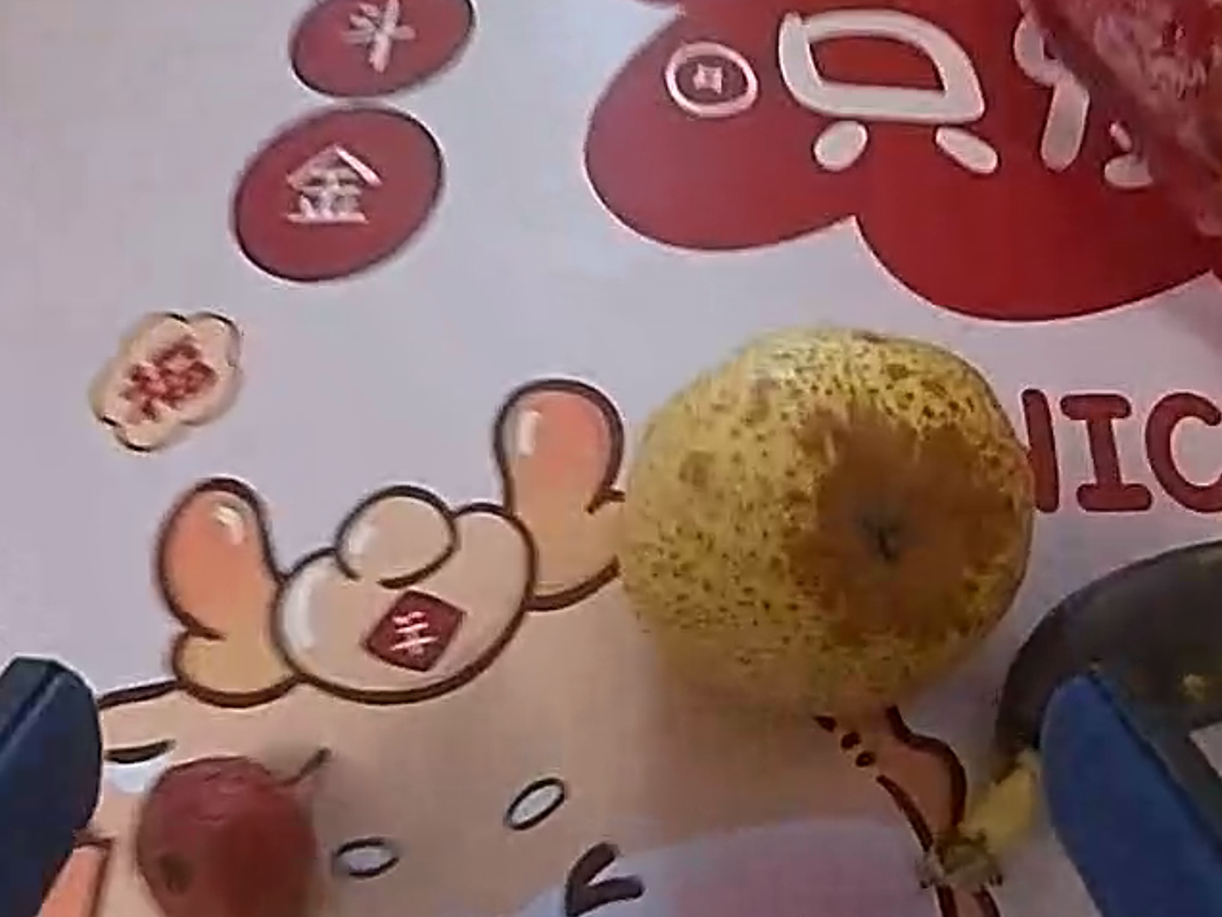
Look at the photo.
Query: Could a parallel gripper set to 90 mm close around the rough yellow fruit at 825,532? Return a boolean.
Result: True
Query: camera to the rough yellow fruit at 825,532 distance pls
A rough figure will do.
Result: About 171 mm
